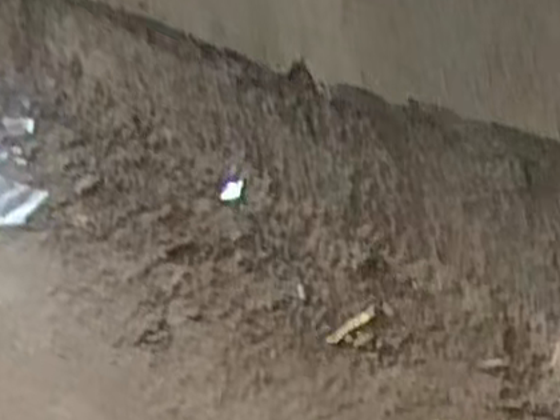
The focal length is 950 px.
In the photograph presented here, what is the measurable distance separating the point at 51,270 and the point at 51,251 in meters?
0.049

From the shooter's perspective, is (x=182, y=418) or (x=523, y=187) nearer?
(x=523, y=187)

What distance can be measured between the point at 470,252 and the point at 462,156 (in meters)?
0.125

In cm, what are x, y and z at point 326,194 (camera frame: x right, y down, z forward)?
(5.9, -2.0, 120.6)

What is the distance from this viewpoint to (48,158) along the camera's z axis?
1562 mm

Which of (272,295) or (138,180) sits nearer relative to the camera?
(272,295)

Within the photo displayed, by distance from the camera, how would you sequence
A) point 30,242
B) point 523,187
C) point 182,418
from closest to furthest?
1. point 523,187
2. point 182,418
3. point 30,242

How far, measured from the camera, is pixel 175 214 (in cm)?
137.1

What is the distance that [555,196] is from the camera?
35.73 inches

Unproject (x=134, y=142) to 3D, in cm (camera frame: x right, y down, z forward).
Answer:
(-23.2, -10.8, 152.6)

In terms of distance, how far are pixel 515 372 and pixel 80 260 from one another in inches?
24.17

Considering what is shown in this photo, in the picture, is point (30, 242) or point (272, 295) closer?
point (272, 295)

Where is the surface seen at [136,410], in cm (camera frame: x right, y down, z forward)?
(-15.4, 21.5, 103.5)

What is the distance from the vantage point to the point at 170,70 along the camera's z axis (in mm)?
1430

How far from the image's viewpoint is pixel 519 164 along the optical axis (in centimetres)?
90.8

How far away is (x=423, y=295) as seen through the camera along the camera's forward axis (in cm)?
109.8

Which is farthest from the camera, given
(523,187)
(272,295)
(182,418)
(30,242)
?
(30,242)

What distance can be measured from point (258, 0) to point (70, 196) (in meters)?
0.478

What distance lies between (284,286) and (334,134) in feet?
0.640

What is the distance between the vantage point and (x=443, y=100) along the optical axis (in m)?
0.928

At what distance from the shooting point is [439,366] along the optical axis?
1.000 m

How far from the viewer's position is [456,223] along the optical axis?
1045 mm

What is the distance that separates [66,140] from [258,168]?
0.500 meters
